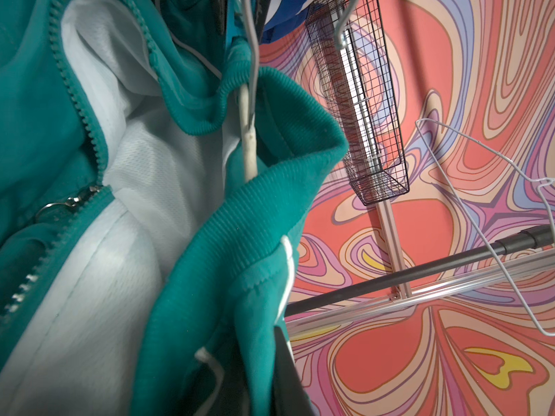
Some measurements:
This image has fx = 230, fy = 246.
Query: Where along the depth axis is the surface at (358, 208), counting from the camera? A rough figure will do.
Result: Approx. 71 cm.
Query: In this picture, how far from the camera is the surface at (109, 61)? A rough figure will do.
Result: Approx. 11 cm.
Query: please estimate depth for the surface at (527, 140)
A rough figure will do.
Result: Approx. 66 cm.
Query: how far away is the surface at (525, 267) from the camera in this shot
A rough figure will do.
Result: Approx. 74 cm.
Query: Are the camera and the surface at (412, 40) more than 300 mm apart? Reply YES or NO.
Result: YES.
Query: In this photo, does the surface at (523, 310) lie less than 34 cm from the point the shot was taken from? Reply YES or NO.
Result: NO.
